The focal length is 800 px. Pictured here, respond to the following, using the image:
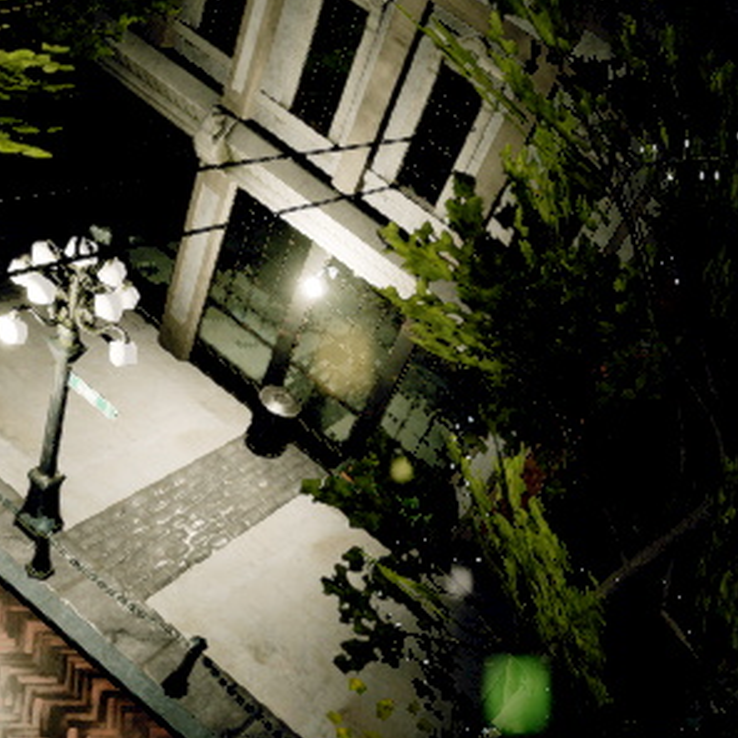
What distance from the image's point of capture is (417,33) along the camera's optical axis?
9.19m

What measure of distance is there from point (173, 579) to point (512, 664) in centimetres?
431

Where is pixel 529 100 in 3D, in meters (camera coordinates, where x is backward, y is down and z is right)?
(-4.07, -1.23, 0.78)

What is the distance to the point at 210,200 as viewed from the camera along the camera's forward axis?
11.4 metres

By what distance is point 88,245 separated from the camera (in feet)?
23.9

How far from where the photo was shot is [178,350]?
12.5m

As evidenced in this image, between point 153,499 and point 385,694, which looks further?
point 153,499

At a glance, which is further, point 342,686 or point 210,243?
point 210,243

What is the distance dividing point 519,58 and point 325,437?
555 cm

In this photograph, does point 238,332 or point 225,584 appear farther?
point 238,332

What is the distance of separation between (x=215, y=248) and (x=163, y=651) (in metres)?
5.63

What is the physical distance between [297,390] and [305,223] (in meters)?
2.44

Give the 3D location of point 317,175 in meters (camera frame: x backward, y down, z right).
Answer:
(-10.26, -2.20, -0.57)

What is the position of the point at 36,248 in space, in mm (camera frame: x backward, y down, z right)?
(-7508, -964, -2870)

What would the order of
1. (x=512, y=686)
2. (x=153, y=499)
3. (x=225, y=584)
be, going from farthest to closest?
1. (x=153, y=499)
2. (x=225, y=584)
3. (x=512, y=686)

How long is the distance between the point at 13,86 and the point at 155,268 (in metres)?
4.61

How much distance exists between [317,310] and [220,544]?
3384mm

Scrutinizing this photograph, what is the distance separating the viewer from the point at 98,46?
9352 millimetres

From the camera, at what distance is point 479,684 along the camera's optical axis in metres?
9.61

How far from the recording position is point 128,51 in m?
11.4

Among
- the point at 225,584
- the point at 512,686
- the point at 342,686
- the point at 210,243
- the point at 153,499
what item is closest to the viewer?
the point at 512,686

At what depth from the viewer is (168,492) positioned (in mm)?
10347

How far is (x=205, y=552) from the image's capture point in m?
9.77
